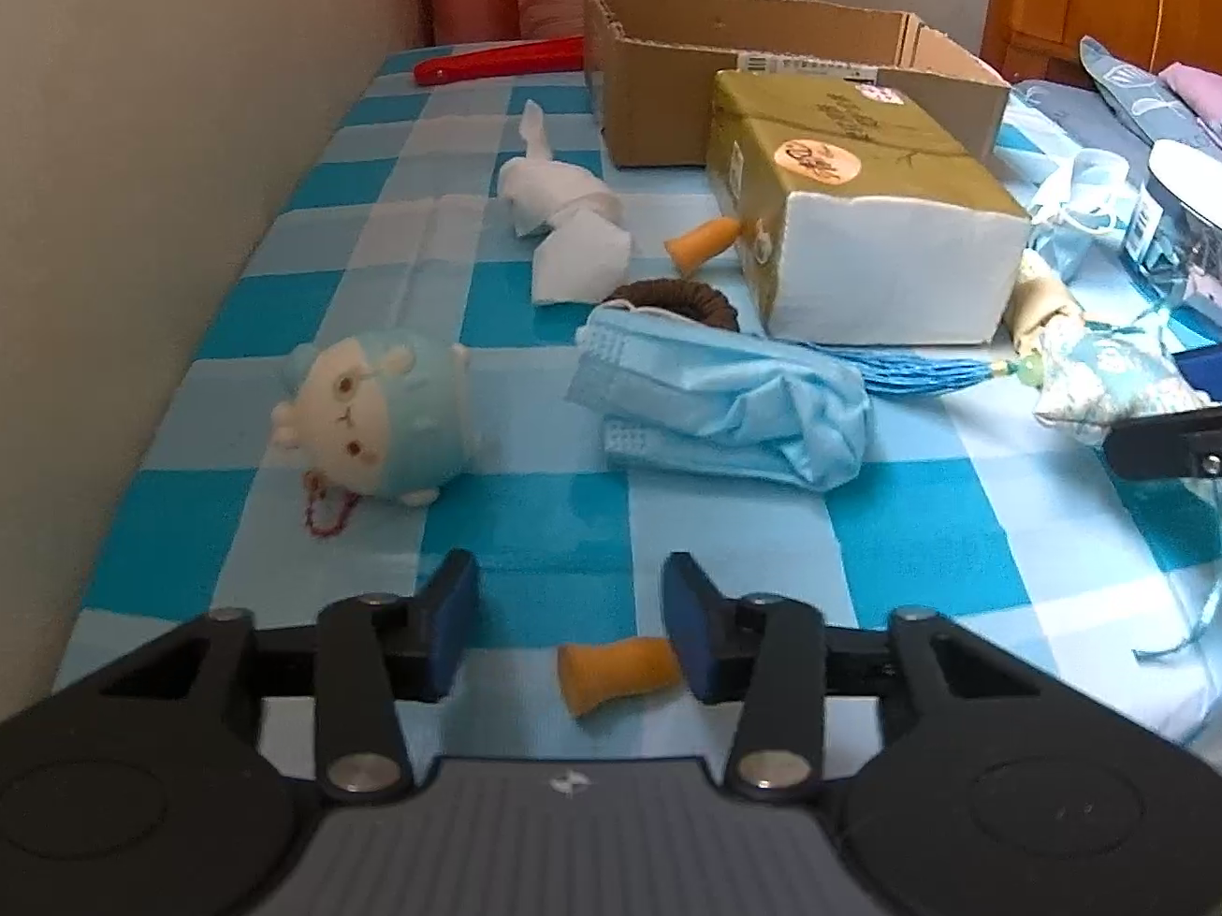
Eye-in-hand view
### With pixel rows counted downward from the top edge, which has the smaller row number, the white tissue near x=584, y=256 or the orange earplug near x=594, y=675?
the white tissue

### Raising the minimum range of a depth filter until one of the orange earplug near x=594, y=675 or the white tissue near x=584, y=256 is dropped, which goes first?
the orange earplug

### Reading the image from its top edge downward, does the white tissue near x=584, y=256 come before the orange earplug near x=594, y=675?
yes

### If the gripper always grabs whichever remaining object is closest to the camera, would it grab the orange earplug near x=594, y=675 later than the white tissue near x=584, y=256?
no

